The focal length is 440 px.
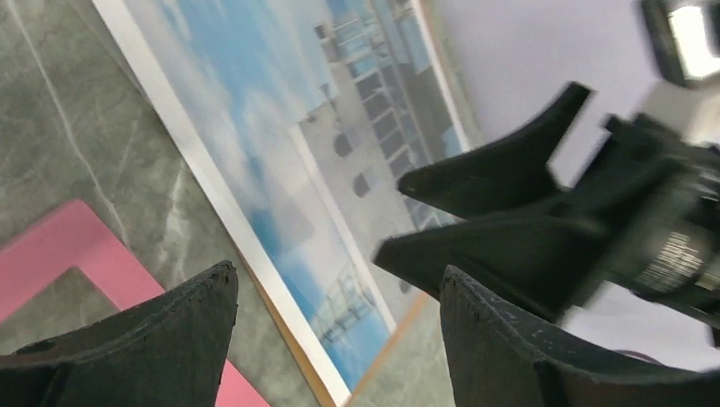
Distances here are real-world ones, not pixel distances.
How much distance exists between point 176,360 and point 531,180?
22.5 centimetres

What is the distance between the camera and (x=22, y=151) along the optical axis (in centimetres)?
18.4

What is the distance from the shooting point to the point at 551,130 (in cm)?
25.0

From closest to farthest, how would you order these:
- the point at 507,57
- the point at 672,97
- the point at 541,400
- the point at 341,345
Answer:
the point at 541,400 → the point at 672,97 → the point at 341,345 → the point at 507,57

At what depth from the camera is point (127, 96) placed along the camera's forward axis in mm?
218

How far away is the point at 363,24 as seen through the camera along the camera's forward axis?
0.36 m

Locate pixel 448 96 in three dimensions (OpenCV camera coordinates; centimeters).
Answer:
(9.2, -11.2, 46.0)

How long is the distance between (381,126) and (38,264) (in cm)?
26.4

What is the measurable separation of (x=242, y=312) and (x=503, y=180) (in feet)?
0.58

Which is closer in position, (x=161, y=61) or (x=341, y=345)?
(x=161, y=61)

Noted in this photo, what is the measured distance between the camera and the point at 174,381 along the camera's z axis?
9.5cm

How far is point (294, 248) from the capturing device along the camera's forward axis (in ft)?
0.94

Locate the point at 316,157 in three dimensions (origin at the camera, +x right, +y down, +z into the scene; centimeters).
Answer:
(-3.1, -3.2, 31.0)

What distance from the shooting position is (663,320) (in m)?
0.62

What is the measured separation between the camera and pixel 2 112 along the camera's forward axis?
0.18 metres

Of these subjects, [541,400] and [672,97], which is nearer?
[541,400]

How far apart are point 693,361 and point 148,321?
2.591 ft

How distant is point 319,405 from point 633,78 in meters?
0.44

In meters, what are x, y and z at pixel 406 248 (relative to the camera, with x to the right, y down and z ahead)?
(0.021, 0.020, 0.191)

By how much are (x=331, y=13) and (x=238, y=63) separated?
0.339 feet

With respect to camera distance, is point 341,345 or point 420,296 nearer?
point 341,345

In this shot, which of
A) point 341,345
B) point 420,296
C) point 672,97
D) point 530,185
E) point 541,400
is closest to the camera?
point 541,400

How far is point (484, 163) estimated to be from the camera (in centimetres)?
26.4
